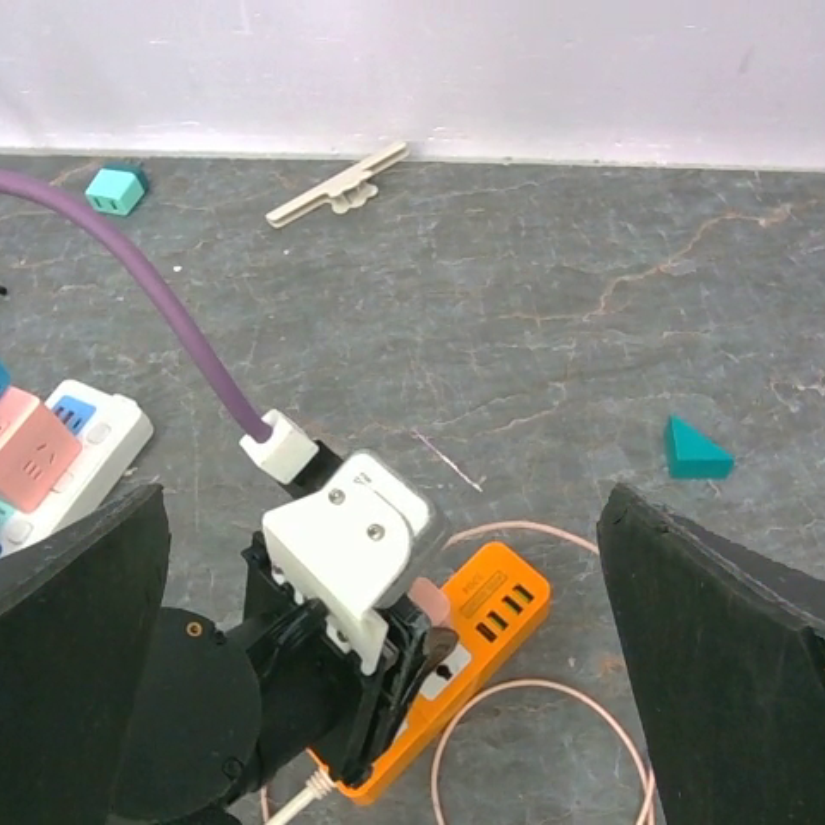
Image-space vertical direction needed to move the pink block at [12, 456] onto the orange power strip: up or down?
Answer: down
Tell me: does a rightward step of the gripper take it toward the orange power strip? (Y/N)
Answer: Y
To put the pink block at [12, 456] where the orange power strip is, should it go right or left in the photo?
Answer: right
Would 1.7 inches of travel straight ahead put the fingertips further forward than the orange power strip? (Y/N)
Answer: N
